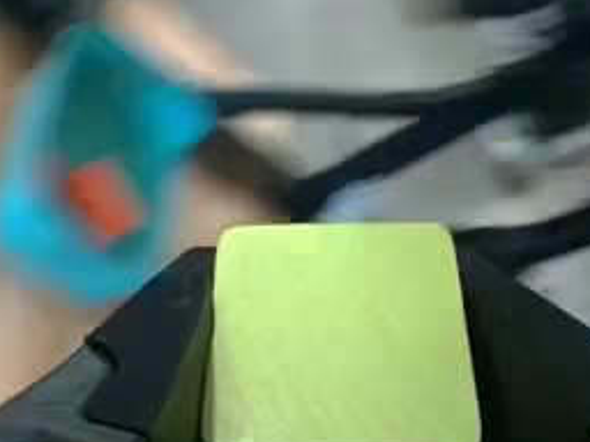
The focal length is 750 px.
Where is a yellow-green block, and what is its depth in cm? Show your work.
Location: (339, 348)
Opposite edges: (208, 378), (473, 378)
Size in pixels = 473 − 208 = 265 px
Actual size ≈ 3.0 cm
Depth = focal length × actual size ÷ size in pixels = 750 × 3.0 ÷ 265 = 8.5 cm
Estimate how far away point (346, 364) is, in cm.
8.5
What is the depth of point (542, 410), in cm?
6.9
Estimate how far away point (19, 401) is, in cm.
6.3
